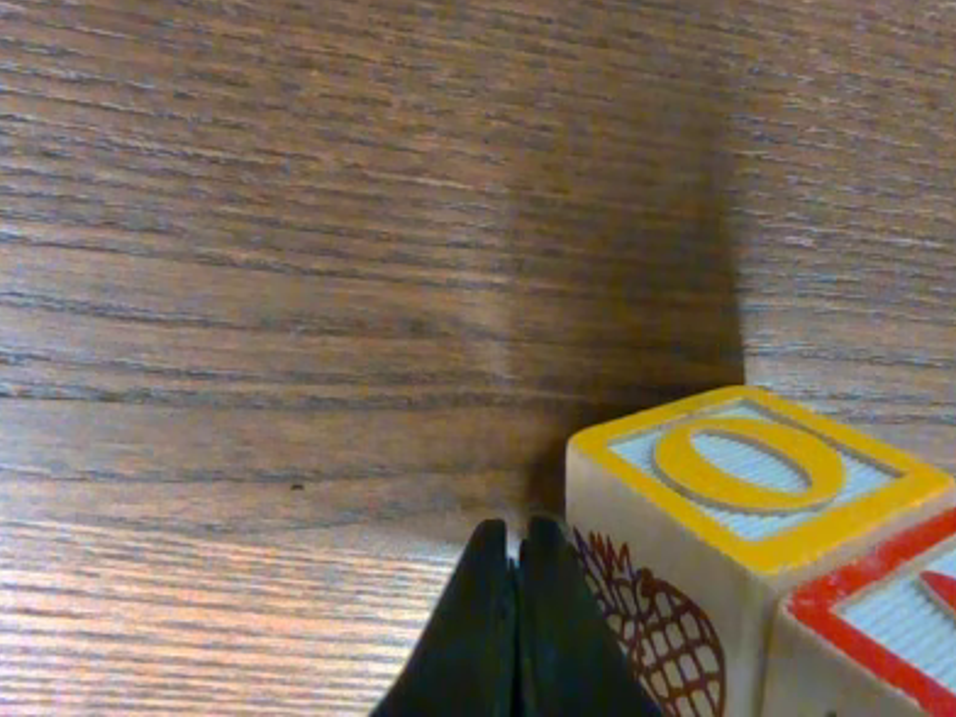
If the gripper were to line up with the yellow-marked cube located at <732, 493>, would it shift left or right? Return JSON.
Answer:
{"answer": "right"}
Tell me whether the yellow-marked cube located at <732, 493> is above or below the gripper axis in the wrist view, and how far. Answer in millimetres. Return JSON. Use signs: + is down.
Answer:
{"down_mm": -17}
